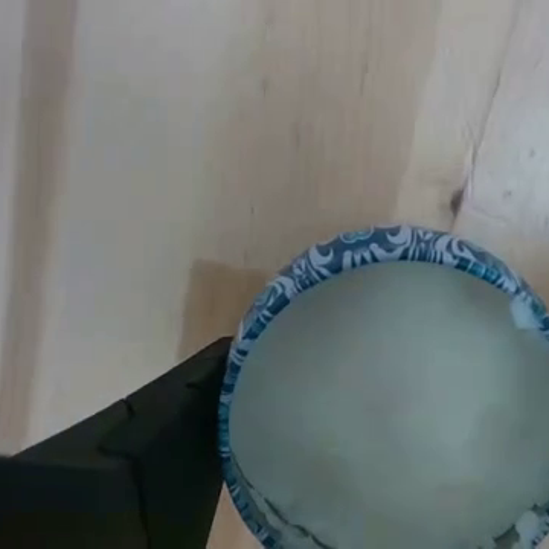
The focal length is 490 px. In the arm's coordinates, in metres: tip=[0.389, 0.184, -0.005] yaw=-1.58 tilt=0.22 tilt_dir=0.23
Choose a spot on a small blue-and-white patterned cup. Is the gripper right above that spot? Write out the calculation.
Small blue-and-white patterned cup: pixel (401, 398)
Going straight down, the gripper lands at: (387, 361)
Offset right in the picture ~ 0.001 m
Offset up in the picture ~ 0.003 m
Picture right, in the arm's axes = (cos(yaw), sin(yaw)) = (cos(-1.58), sin(-1.58)) = (-0.009, -1.000)
Picture up, in the arm's axes = (-sin(yaw), cos(yaw)) = (1.000, -0.009)
Move = offset right * picture right + offset up * picture up = 0.001 * (-0.009, -1.000) + 0.003 * (1.000, -0.009) = (0.003, -0.001) m
Target = tip + move = (0.389, 0.184) + (0.003, -0.001) = (0.392, 0.183) m
Length of the move = sqrt(0.003**2 + (-0.001)**2) = 0.003 m
Lined up (within 0.02 m)? 0.003 < 0.02, so yes
